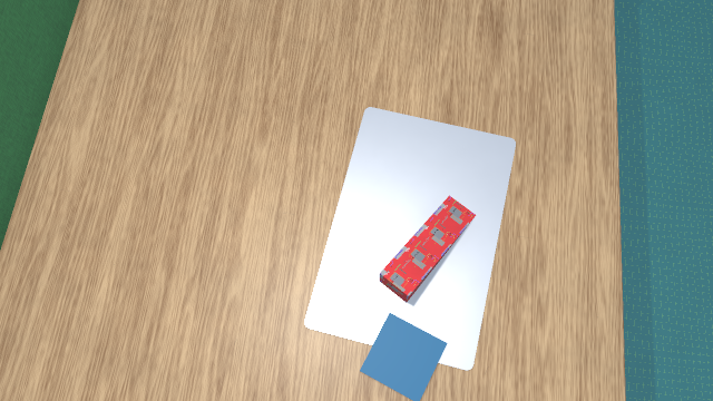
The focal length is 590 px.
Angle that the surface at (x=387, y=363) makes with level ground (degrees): 0 degrees
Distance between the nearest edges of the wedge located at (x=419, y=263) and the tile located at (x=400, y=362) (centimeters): 2.5 cm
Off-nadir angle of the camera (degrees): 19 degrees
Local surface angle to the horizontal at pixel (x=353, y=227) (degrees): 0 degrees
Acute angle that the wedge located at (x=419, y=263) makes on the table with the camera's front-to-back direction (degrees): 44 degrees
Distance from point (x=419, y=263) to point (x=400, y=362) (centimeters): 14.8 cm
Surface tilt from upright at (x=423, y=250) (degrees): 72 degrees
